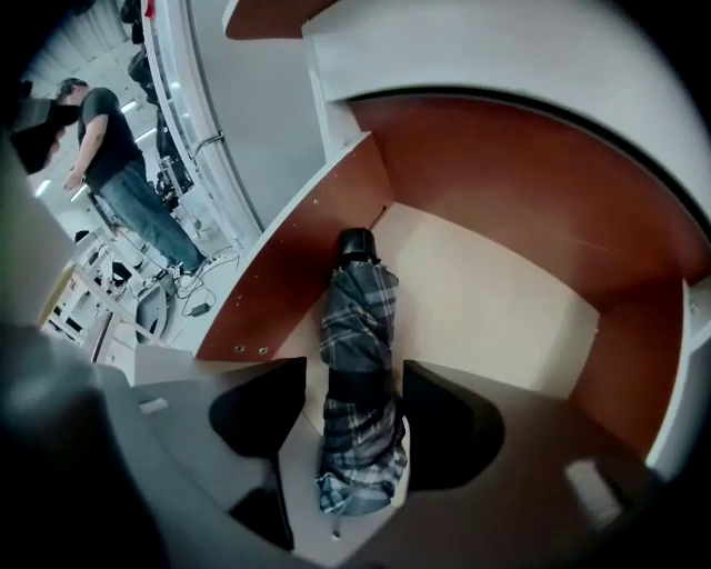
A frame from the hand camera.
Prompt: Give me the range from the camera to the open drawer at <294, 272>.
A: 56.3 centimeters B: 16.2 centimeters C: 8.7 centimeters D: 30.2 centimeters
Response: B

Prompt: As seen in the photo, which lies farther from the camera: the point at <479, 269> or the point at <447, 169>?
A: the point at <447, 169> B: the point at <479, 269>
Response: B

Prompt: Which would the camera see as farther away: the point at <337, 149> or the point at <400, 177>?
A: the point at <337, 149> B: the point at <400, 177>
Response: B

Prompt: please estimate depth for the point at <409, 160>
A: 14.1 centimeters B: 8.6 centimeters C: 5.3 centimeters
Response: A

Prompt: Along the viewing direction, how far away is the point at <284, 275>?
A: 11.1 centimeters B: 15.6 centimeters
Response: B

